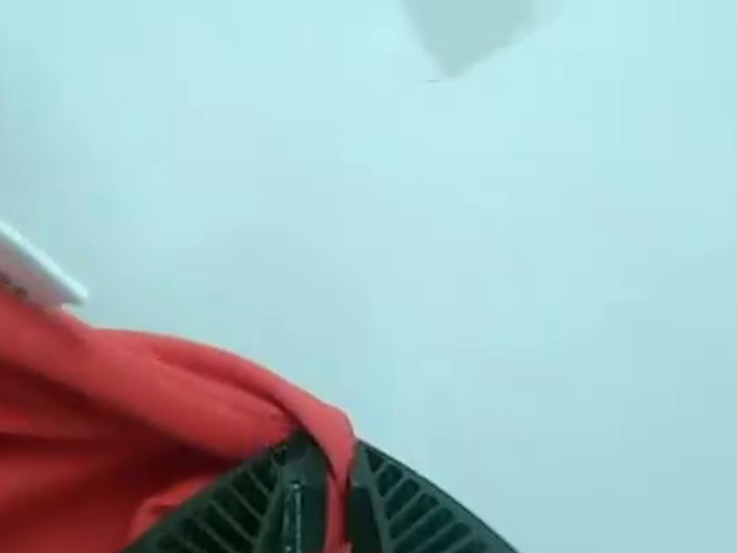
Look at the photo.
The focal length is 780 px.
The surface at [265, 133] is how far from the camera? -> 47.3 cm
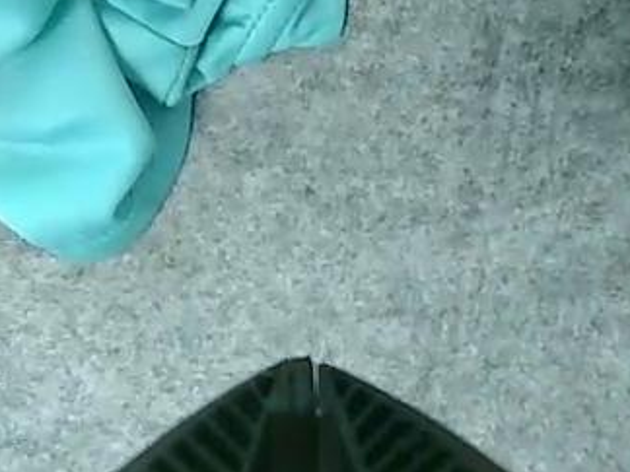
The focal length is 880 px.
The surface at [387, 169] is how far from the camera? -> 24.1 cm
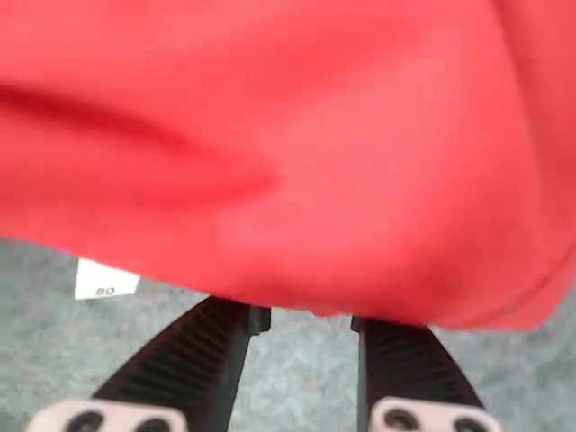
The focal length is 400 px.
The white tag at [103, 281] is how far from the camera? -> 14.9 cm
